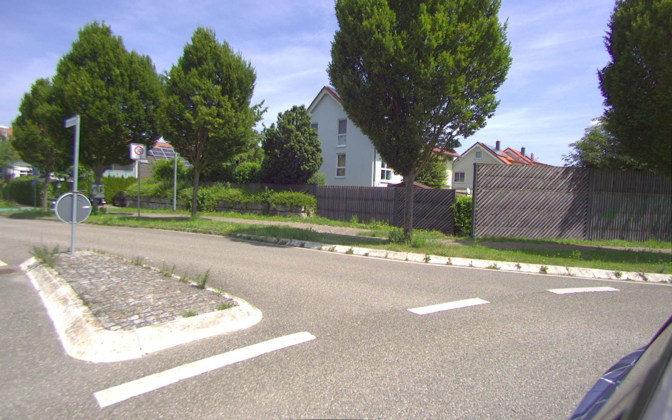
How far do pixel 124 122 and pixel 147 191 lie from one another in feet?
30.8

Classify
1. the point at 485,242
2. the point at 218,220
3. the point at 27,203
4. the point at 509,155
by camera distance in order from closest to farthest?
the point at 485,242 < the point at 218,220 < the point at 27,203 < the point at 509,155

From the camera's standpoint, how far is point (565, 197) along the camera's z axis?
45.9 ft

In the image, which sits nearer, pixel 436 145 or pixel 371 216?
pixel 436 145

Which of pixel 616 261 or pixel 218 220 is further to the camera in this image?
pixel 218 220

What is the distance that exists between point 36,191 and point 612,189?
42.7 m

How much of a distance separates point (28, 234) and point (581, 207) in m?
20.2

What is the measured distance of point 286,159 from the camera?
20.2m

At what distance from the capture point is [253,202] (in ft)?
68.2

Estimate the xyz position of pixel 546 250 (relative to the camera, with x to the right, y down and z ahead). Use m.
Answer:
(6.06, 1.21, 9.80)

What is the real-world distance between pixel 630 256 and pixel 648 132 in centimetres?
344

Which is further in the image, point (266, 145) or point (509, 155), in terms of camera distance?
point (509, 155)

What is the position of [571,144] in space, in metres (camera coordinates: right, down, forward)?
(10.36, -2.55, 15.03)

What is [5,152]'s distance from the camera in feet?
105

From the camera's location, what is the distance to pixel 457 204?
17.3 m

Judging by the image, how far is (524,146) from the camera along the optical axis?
157 feet

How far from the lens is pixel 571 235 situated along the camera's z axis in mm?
14060

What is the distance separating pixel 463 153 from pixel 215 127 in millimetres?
35682

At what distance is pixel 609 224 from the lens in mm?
14267

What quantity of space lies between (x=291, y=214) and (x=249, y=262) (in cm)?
1206

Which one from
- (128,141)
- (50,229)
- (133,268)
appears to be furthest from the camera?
(128,141)

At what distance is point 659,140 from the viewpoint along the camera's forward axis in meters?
9.62

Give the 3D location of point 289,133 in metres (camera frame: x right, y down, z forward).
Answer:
(-2.44, -4.02, 20.10)
